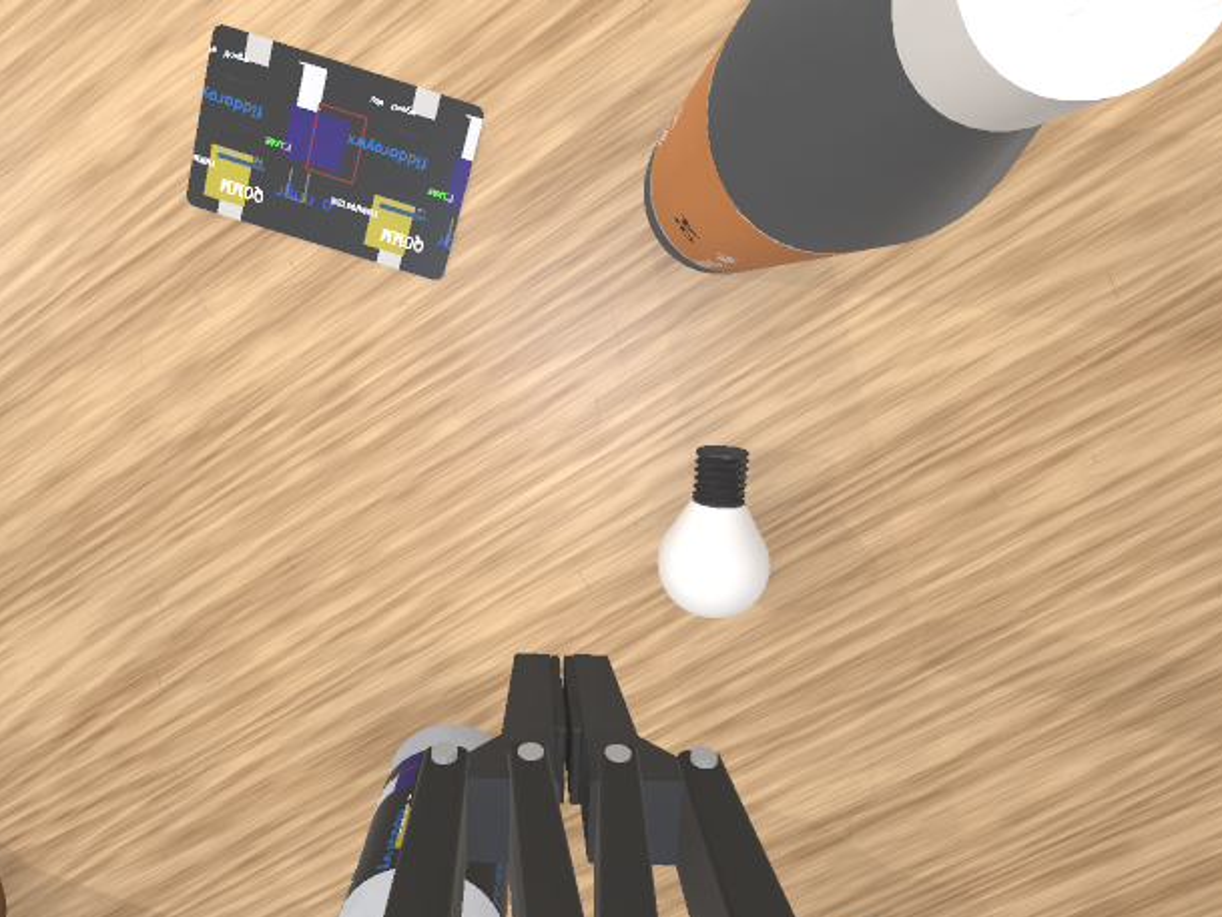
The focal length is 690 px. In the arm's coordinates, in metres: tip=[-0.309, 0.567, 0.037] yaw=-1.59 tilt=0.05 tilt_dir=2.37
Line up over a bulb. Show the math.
Bulb: pixel (715, 540)
Where the gripper would land: (557, 558)
Error right in the picture ≈ 0.049 m
Error up in the picture ≈ 0.019 m
Picture right, in the arm's axes = (cos(yaw), sin(yaw)) = (cos(-1.59), sin(-1.59)) = (-0.019, -1.000)
Picture up, in the arm's axes = (-sin(yaw), cos(yaw)) = (1.000, -0.019)
Move = error right * picture right + error up * picture up = 0.049 * (-0.019, -1.000) + 0.019 * (1.000, -0.019) = (0.018, -0.049) m
New position = tip + move = (-0.309, 0.567) + (0.018, -0.049) = (-0.291, 0.518) m
Length of the move = sqrt(0.018^2 + (-0.049)^2) = 0.052 m
Already lined up (within 0.02 m)? 0.052 >= 0.02, so no
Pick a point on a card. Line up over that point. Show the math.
Card: pixel (332, 153)
Where the gripper would land: (557, 558)
Error right in the picture ≈ -0.076 m
Error up in the picture ≈ 0.134 m
Picture right, in the arm's axes = (cos(yaw), sin(yaw)) = (cos(-1.59), sin(-1.59)) = (-0.019, -1.000)
Picture up, in the arm's axes = (-sin(yaw), cos(yaw)) = (1.000, -0.019)
Move = error right * picture right + error up * picture up = -0.076 * (-0.019, -1.000) + 0.134 * (1.000, -0.019) = (0.135, 0.073) m
New position = tip + move = (-0.309, 0.567) + (0.135, 0.073) = (-0.174, 0.640) m
Length of the move = sqrt(0.135^2 + 0.073^2) = 0.153 m
Already lined up (within 0.02 m)? 0.153 >= 0.02, so no
